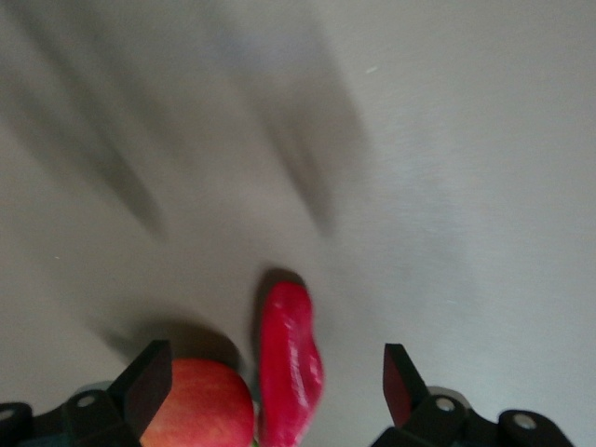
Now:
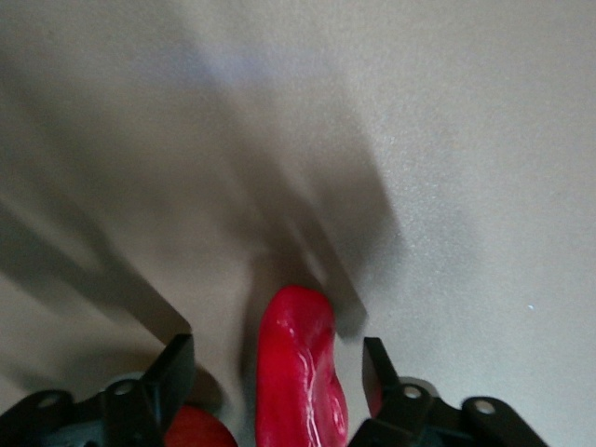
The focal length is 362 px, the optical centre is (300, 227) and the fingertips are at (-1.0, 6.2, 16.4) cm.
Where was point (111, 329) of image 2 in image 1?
[166, 302]
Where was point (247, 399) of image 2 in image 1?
[256, 360]
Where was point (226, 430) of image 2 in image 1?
[243, 382]
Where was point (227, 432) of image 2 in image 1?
[243, 383]
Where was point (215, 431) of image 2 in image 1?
[234, 382]
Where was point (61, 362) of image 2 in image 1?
[132, 325]
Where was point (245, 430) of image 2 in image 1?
[255, 384]
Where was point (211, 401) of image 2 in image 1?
[231, 361]
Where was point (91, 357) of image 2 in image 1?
[152, 322]
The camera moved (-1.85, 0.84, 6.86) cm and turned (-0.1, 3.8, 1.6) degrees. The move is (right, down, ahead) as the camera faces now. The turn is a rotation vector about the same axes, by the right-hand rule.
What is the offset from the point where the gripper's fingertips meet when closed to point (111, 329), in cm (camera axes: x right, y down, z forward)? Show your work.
Same point in image 1: (166, 302)
Lens distortion: small
Corrected for the turn = (166, 302) rotated by (0.1, -3.8, -1.6) degrees = (140, 308)
Parallax in x = 140 - 111 = 29 px
Pixels from centre = 140 - 300 = -160 px
Depth = (focal length * move right - pixels from centre * move ahead) / parallax = (362 * (-1.85) - (-160) * 6.86) / 29 = (-669.7 - (-1097.6)) / 29 = 427.9 / 29 = 14.8 cm
Right of the camera = (x - centre x) * depth / focal length = (111 - 300) * 14.8 / 362 = -7.7 cm
Down from the camera = (y - centre y) * depth / focal length = (329 - 227) * 14.8 / 362 = 4.2 cm
From the fingertips = (right, down, depth) - fingertips = (-7.7, 4.2, 14.8) - (-1.0, 6.2, 16.4) = (-6.7, -2.0, -1.6) cm
Between the fingers? no
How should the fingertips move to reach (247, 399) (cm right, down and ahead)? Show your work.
Same point in image 1: (256, 360)
Lens distortion: small
Corrected for the turn = (256, 360) rotated by (0.1, -3.8, -1.6) degrees = (235, 362)
Parallax in y = 362 - 399 = -37 px
Pixels from centre = 362 - 227 = 135 px
Depth = (focal length * move down - pixels from centre * move ahead) / parallax = (362 * 0.84 - 135 * 6.86) / (-37) = (304.08 - 926.1) / (-37) = -622.02 / (-37) = 16.8 cm
Right of the camera = (x - centre x) * depth / focal length = (247 - 300) * 16.8 / 362 = -2.5 cm
Down from the camera = (y - centre y) * depth / focal length = (399 - 227) * 16.8 / 362 = 8.0 cm
From the fingertips = (right, down, depth) - fingertips = (-2.5, 8.0, 16.8) - (-1.0, 6.2, 16.4) = (-1.5, 1.8, 0.4) cm
Between the fingers? maybe
